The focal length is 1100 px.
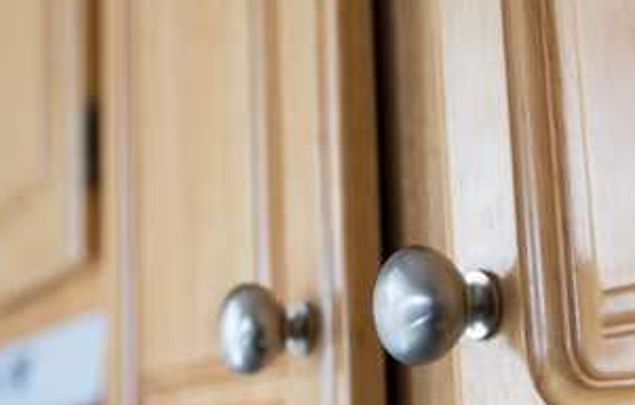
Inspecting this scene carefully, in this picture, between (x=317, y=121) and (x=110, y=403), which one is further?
(x=110, y=403)

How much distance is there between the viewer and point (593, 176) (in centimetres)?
32

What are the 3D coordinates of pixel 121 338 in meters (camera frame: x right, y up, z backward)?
(-0.12, -0.09, -0.69)

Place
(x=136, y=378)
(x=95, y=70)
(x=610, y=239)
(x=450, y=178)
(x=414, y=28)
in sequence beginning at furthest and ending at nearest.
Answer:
(x=95, y=70), (x=136, y=378), (x=414, y=28), (x=450, y=178), (x=610, y=239)

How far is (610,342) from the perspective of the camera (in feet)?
1.03

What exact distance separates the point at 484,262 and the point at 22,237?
25.1 inches

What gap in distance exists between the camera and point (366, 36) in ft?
1.56

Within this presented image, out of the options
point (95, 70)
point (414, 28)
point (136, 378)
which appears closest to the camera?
point (414, 28)

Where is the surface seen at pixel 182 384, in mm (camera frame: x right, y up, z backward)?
(-75, -102, -614)

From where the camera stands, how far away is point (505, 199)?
36cm

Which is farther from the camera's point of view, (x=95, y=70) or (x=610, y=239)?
(x=95, y=70)

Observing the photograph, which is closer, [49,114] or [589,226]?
[589,226]

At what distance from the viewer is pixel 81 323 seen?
2.77ft

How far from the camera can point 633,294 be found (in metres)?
0.30

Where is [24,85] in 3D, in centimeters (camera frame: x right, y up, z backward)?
(-25, 10, -96)

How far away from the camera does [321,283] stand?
47cm

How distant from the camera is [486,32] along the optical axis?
0.37m

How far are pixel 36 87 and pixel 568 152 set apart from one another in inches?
26.2

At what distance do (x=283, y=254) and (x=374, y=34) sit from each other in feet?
0.35

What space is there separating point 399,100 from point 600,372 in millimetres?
187

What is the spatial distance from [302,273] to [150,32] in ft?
0.86

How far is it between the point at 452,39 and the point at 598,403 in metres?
0.14

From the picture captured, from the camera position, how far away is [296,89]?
502 mm
